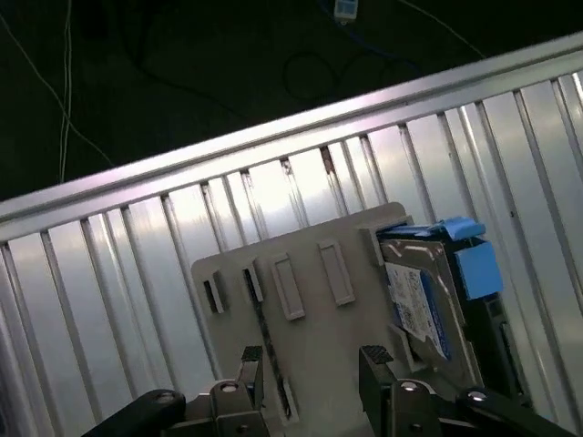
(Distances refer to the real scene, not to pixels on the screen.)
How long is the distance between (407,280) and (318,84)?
41.43 inches

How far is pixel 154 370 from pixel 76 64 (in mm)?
1218

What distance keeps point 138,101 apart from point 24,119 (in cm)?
38.2

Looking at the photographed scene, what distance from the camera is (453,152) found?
1.167ft

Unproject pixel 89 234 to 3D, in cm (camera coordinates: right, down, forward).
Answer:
(-19.2, 1.1, 34.5)

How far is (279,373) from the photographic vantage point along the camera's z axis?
1.068 feet

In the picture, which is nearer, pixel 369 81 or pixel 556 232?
pixel 556 232

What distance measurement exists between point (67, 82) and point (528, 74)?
1.315 m

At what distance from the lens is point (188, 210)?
13.61 inches

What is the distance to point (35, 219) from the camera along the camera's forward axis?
342mm

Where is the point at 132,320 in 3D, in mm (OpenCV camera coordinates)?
(-149, 94, 342)

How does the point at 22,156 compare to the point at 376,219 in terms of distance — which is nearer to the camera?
the point at 376,219

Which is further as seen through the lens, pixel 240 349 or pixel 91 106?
pixel 91 106

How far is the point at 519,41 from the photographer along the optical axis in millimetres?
1206

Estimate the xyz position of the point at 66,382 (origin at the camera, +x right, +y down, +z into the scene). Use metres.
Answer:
(-0.211, 0.152, 0.339)

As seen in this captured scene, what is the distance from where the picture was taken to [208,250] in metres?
0.345

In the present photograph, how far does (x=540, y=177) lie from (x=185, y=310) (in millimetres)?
370

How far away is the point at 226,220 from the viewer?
1.136ft

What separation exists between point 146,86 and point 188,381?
1.100 meters

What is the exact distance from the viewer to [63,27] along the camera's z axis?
3.884 feet

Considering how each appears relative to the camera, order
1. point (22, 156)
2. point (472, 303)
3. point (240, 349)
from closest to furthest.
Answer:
point (472, 303), point (240, 349), point (22, 156)

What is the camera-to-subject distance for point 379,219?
33.9cm

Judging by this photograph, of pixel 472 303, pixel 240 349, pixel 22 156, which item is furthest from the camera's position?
pixel 22 156
